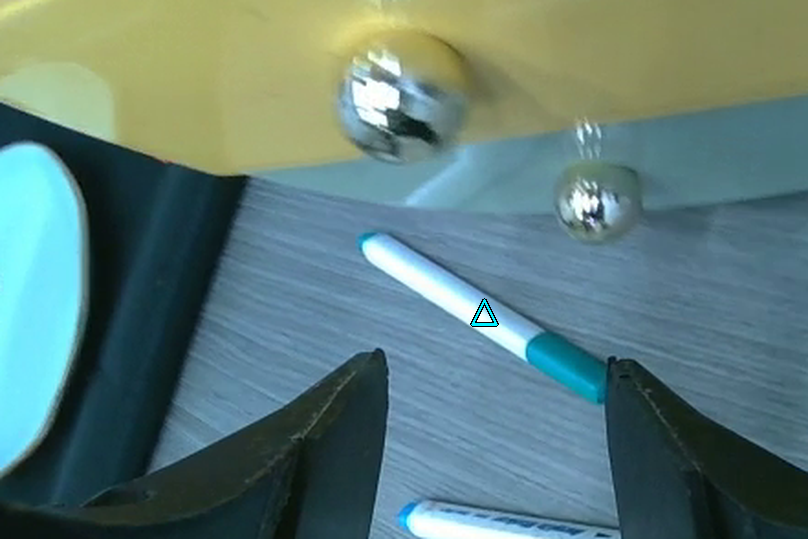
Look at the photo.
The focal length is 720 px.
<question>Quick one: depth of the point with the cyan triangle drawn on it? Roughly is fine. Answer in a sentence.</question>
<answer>In this image, the depth of the point with the cyan triangle drawn on it is roughly 26 cm.</answer>
